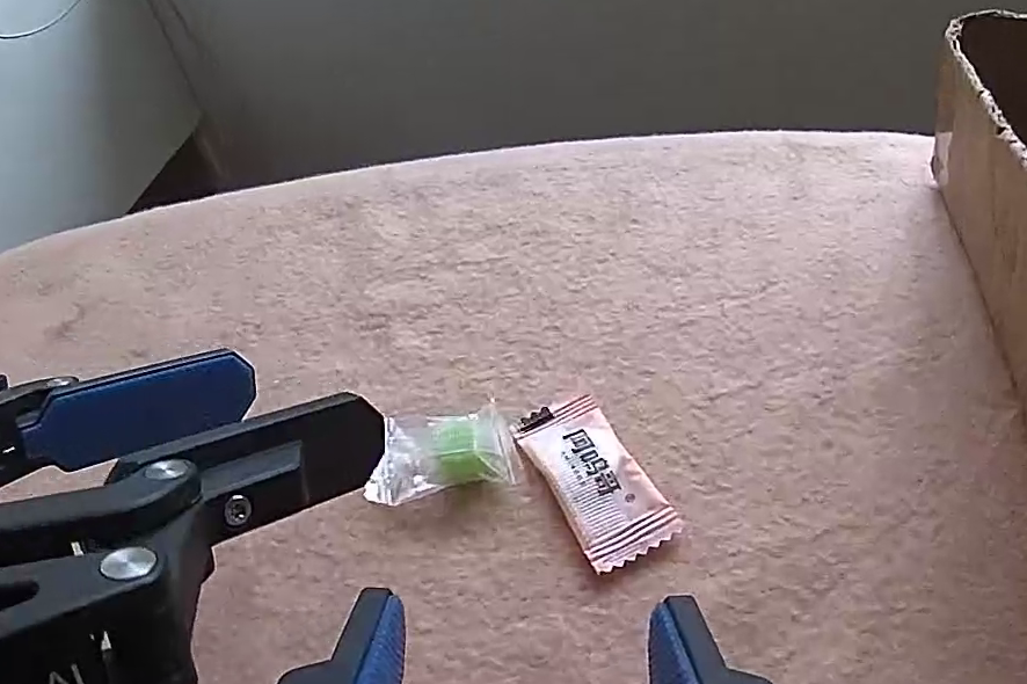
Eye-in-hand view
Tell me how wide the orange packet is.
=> Maybe 20 millimeters.
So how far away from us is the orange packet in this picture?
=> I'd say 159 millimeters.
